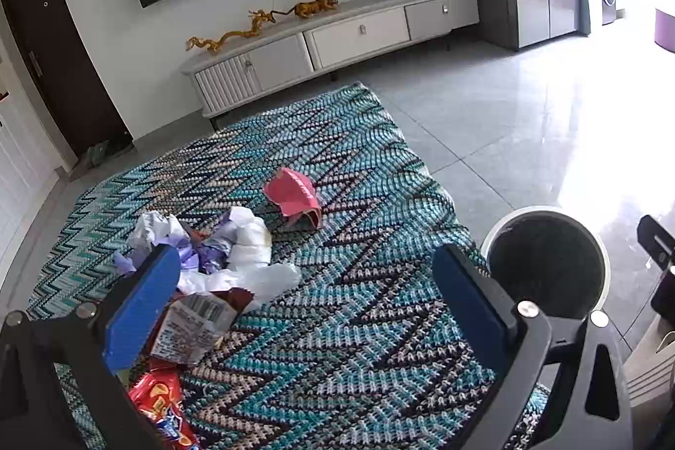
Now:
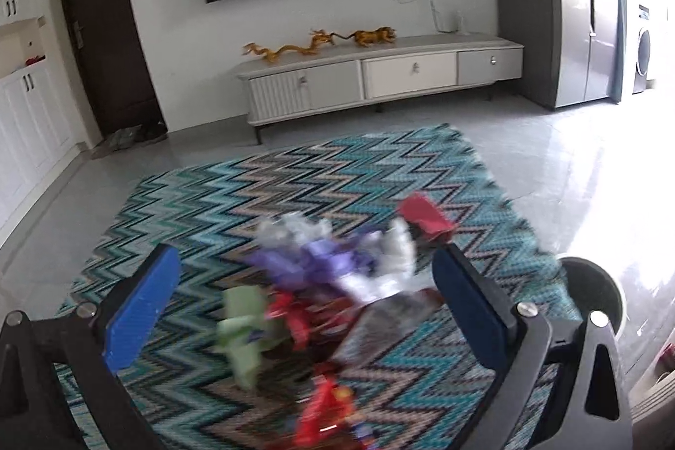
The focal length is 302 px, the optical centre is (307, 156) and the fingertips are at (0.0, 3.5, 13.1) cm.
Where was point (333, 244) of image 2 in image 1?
[178, 240]
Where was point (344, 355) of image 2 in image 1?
[160, 354]
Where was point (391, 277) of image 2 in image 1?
[233, 271]
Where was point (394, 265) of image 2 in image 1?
[245, 257]
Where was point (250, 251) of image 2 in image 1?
[129, 253]
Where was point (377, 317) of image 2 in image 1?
[178, 318]
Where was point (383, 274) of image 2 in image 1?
[232, 267]
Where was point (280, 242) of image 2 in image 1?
[138, 242]
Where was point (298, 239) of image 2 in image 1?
[149, 238]
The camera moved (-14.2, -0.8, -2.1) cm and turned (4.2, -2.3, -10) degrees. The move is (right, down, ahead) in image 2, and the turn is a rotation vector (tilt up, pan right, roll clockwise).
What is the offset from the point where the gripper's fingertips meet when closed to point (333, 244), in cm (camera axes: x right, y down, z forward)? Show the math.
Match in image 1: (178, 240)
Lens distortion: too large to triangulate
Depth ~ 26.8 cm
Right of the camera ~ 2.4 cm
Down from the camera ~ 8.0 cm
From the fingertips = (right, down, depth) - fingertips = (2.4, 8.0, 26.8) - (0.0, 3.5, 13.1) = (2.4, 4.5, 13.7) cm
Would closing now pinch that exact spot? no
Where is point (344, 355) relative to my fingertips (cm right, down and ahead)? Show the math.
Match in image 1: (160, 354)
Lens distortion: too large to triangulate
Depth ~ 17.2 cm
Right of the camera ~ 2.5 cm
Down from the camera ~ 13.5 cm
From the fingertips = (right, down, depth) - fingertips = (2.5, 13.5, 17.2) - (0.0, 3.5, 13.1) = (2.5, 10.0, 4.1) cm
Would closing now pinch that exact spot? no
